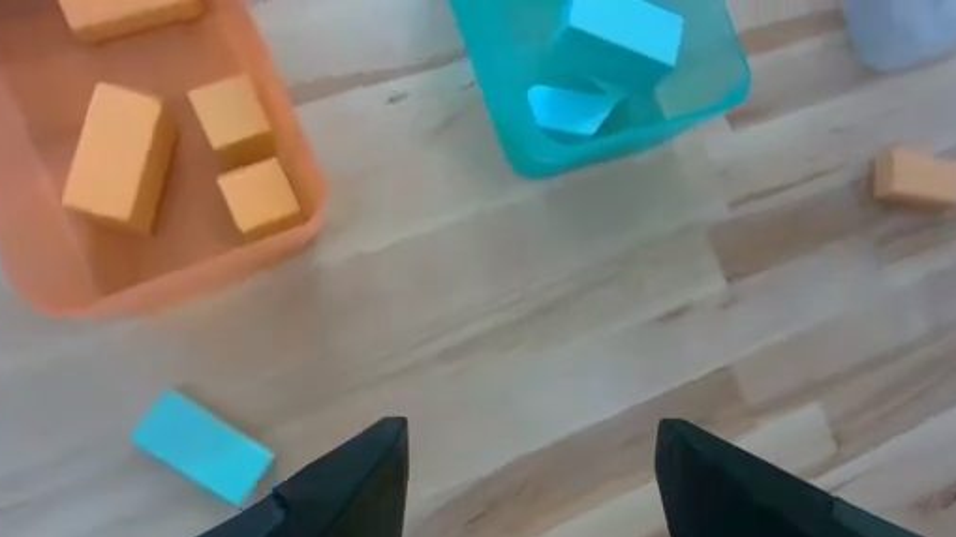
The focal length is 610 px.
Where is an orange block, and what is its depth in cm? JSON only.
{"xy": [919, 179], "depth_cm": 39.6}
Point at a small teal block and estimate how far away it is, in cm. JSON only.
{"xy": [179, 432], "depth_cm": 28.3}
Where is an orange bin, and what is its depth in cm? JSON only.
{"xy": [8, 72], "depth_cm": 29.6}
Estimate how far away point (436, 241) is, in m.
0.335
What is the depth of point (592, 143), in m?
0.299
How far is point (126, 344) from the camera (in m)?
0.297
